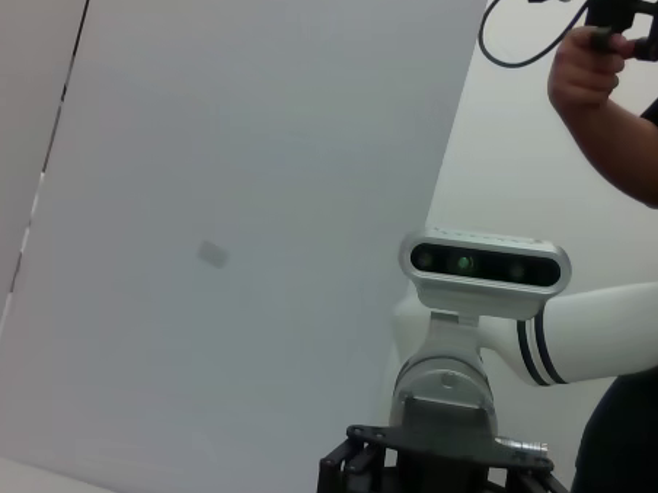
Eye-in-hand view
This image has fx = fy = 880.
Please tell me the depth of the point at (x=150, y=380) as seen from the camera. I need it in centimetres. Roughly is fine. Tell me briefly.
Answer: Looks like 92 cm.
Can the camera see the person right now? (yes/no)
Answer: yes
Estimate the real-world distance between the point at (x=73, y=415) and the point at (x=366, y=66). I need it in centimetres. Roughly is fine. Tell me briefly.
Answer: roughly 48 cm
